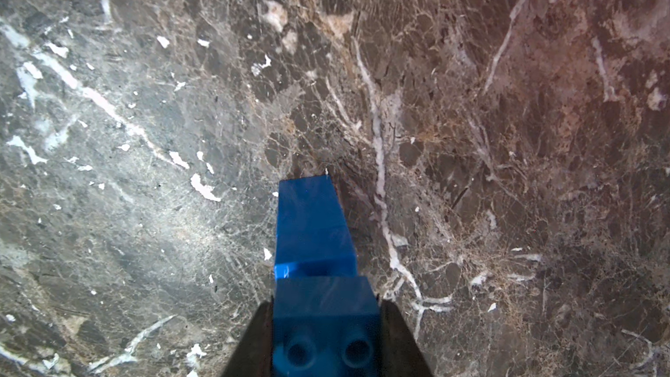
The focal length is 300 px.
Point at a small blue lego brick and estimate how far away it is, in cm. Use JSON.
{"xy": [315, 252], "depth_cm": 12.1}
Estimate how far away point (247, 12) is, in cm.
15.5
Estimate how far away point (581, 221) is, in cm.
22.1
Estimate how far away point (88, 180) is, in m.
0.17
